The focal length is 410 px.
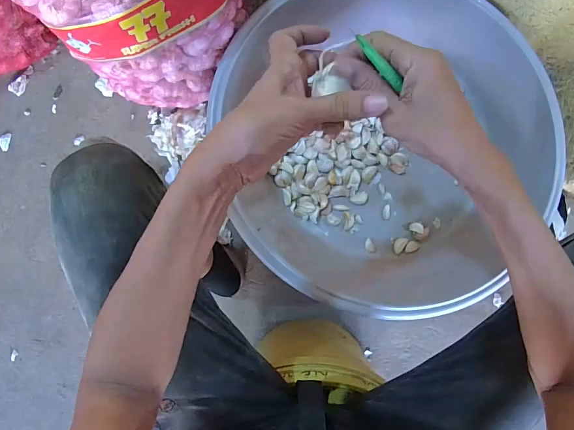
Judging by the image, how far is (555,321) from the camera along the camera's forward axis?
252 millimetres

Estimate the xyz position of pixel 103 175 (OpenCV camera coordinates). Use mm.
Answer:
(-159, -39, 326)

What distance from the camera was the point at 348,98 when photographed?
0.880 ft

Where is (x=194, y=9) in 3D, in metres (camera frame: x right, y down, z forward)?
(-0.121, -0.280, 0.483)

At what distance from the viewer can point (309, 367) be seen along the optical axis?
497 mm

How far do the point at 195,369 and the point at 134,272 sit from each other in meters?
0.137

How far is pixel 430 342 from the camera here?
0.788 m

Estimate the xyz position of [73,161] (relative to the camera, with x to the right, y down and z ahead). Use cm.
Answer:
(-18.8, -5.4, 32.3)

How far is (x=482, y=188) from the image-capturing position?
263 mm

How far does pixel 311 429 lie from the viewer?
31.8cm

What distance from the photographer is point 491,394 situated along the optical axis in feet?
1.095

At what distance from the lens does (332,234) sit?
2.543ft

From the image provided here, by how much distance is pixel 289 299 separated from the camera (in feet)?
2.559
